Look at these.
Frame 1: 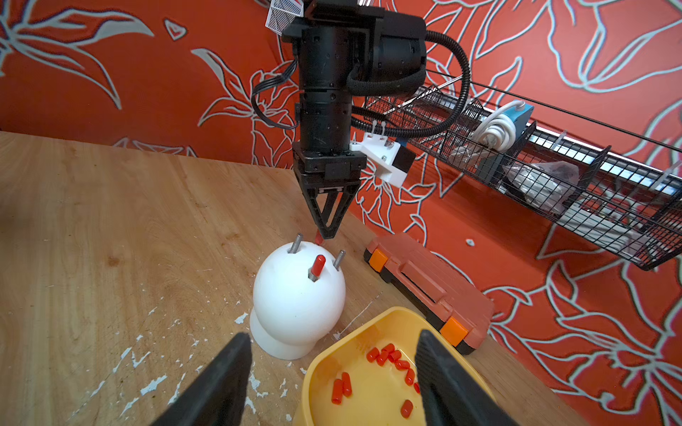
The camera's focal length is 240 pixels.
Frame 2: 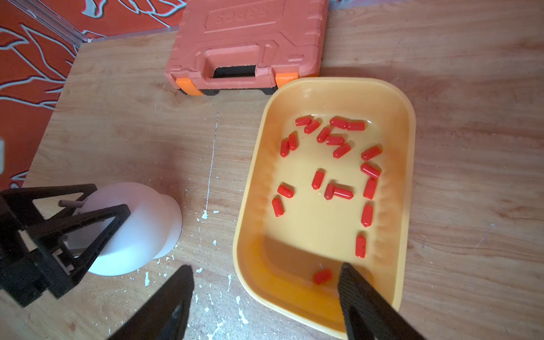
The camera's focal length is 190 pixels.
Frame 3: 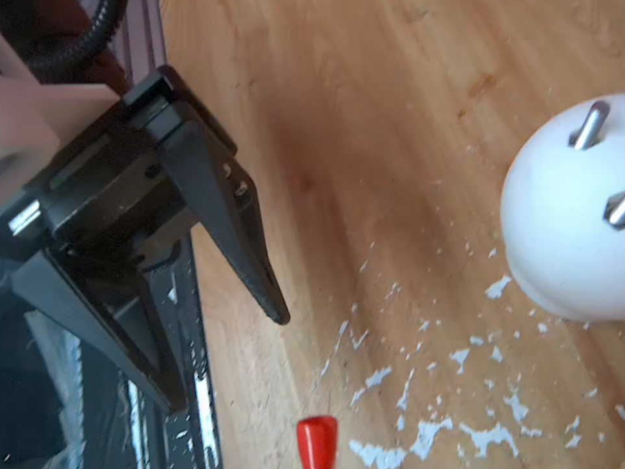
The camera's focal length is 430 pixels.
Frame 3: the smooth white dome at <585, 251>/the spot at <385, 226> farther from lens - The spot at <385, 226>
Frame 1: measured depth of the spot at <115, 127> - 54.6 cm
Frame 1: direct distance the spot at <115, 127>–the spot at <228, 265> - 44.9 cm
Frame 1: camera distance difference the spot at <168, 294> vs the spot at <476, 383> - 23.4 cm
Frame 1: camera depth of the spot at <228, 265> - 38.3 cm
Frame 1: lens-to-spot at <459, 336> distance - 44.3 cm
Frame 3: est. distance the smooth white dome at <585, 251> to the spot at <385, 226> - 16.0 cm
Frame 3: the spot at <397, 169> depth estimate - 36.8 cm
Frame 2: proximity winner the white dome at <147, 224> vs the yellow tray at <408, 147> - The yellow tray
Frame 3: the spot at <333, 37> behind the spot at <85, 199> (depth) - 27.0 cm
